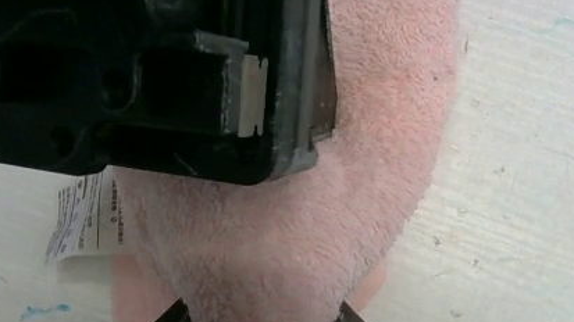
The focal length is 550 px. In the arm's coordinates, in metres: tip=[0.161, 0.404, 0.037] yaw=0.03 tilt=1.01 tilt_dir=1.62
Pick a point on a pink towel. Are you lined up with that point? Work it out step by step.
Pink towel: at (264, 258)
Where the gripper would land if lowered straight down: (263, 304)
Offset right in the picture ≈ 0.001 m
Offset up in the picture ≈ 0.008 m
Picture right, in the arm's axes = (cos(yaw), sin(yaw)) = (cos(0.03), sin(0.03)) = (1.000, 0.030)
Picture up, in the arm's axes = (-sin(yaw), cos(yaw)) = (-0.030, 1.000)
Move = offset right · picture right + offset up · picture up = 0.001 · (1.000, 0.030) + 0.008 · (-0.030, 1.000) = (0.001, 0.008) m
Goal = tip + move = (0.161, 0.404) + (0.001, 0.008) = (0.162, 0.412) m
Distance to move = √(0.001² + 0.008²) = 0.008 m
Lined up (within 0.02 m)? 0.008 < 0.02, so yes
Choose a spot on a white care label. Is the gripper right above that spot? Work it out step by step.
White care label: at (92, 229)
Where the gripper would land if lowered straight down: (263, 304)
Offset right in the picture ≈ -0.053 m
Offset up in the picture ≈ 0.023 m
Picture right, in the arm's axes = (cos(yaw), sin(yaw)) = (cos(0.03), sin(0.03)) = (1.000, 0.030)
Picture up, in the arm's axes = (-sin(yaw), cos(yaw)) = (-0.030, 1.000)
Move = offset right · picture right + offset up · picture up = -0.053 · (1.000, 0.030) + 0.023 · (-0.030, 1.000) = (-0.054, 0.021) m
Goal = tip + move = (0.161, 0.404) + (-0.054, 0.021) = (0.107, 0.425) m
Distance to move = √((-0.054)² + 0.021²) = 0.058 m
Lined up (within 0.02 m)? 0.058 ≥ 0.02, so no
